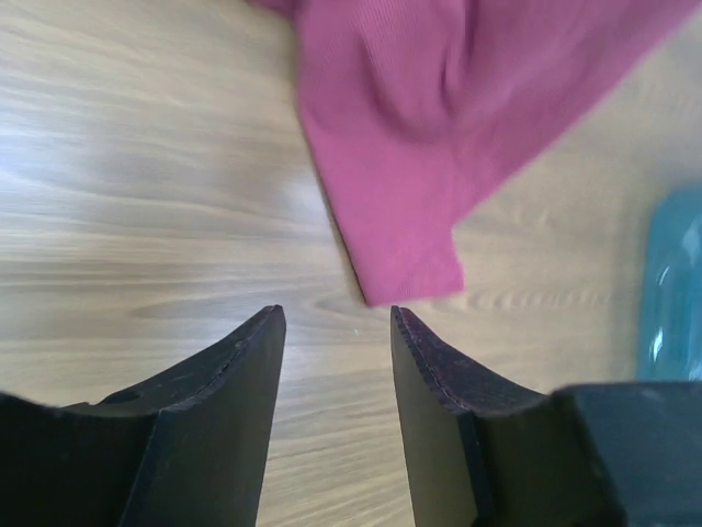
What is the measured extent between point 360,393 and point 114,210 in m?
0.185

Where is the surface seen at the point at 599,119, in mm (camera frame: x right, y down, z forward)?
(241, -148, 418)

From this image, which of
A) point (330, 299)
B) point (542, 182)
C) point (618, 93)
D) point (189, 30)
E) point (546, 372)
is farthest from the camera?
point (618, 93)

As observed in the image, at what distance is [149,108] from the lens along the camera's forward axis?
0.210 metres

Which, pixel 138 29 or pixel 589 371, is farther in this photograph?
pixel 589 371

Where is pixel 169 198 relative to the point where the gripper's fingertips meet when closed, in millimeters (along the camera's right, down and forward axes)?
(-88, -53, 68)

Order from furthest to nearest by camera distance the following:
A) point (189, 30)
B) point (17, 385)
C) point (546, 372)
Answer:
1. point (546, 372)
2. point (189, 30)
3. point (17, 385)

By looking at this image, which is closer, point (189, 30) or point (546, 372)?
point (189, 30)

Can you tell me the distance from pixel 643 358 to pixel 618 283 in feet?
0.342

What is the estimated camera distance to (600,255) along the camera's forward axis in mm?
437

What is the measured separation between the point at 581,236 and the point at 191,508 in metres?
0.432

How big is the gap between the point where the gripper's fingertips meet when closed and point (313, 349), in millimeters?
126

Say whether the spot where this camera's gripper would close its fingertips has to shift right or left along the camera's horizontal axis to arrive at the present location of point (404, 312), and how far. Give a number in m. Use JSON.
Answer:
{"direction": "right", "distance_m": 0.022}

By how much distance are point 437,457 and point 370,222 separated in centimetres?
21.8

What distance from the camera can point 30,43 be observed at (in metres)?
0.184

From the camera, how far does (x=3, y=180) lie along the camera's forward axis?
183 mm

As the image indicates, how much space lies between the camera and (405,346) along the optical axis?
4.36 inches

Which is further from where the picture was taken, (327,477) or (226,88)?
(327,477)

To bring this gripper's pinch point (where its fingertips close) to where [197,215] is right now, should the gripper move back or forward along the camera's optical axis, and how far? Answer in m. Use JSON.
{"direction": "forward", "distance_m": 0.077}

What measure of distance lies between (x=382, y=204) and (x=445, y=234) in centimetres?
6.2

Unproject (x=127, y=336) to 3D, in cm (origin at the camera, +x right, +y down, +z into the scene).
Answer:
(-11.3, 3.3, 21.3)

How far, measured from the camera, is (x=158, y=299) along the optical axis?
0.719ft

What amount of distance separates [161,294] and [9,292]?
0.062 meters

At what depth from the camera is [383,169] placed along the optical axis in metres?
0.285

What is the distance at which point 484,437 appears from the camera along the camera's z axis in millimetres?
49

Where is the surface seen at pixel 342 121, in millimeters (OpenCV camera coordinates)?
(-7, -92, 265)

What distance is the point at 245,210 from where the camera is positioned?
23.9cm
